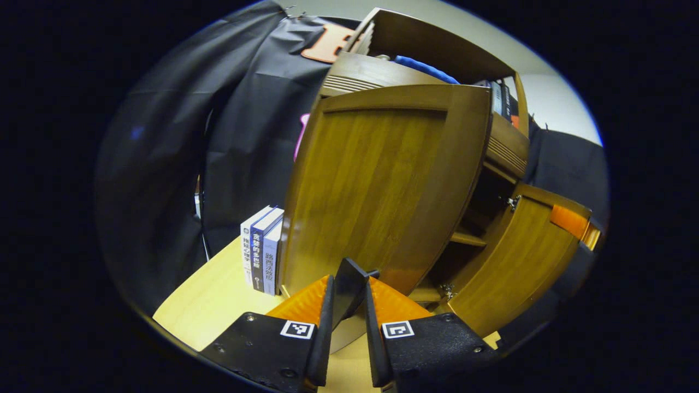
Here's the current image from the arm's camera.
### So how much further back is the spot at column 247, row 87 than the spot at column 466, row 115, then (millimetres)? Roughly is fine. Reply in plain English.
The range offset of the spot at column 247, row 87 beyond the spot at column 466, row 115 is 326 mm.

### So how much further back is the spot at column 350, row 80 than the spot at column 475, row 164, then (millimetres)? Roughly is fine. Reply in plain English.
The range offset of the spot at column 350, row 80 beyond the spot at column 475, row 164 is 152 mm.

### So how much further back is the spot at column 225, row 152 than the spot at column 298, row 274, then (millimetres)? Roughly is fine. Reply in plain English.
The range offset of the spot at column 225, row 152 beyond the spot at column 298, row 274 is 164 mm.

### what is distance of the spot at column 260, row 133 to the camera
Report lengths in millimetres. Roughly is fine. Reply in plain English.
The spot at column 260, row 133 has a depth from the camera of 518 mm.

